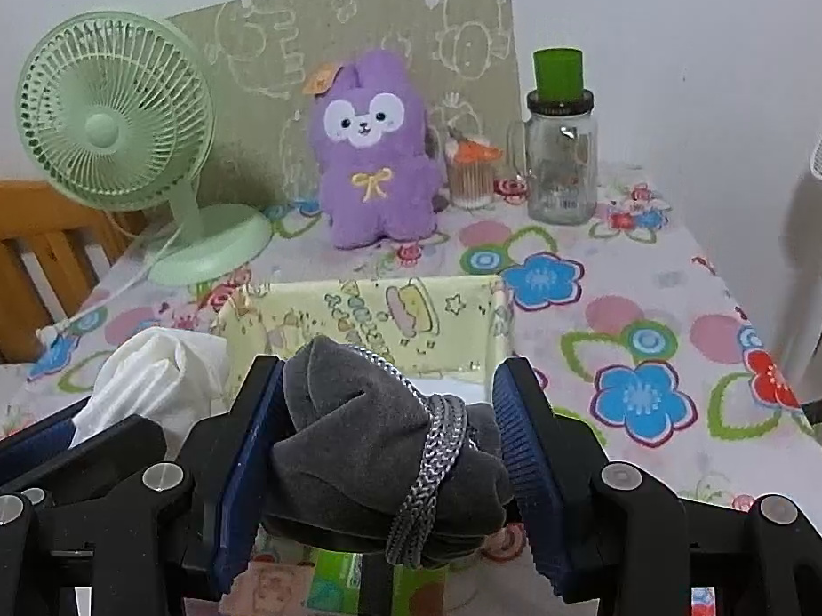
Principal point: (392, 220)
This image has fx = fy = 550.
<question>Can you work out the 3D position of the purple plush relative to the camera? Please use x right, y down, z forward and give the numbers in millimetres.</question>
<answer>(-25, -122, 601)</answer>
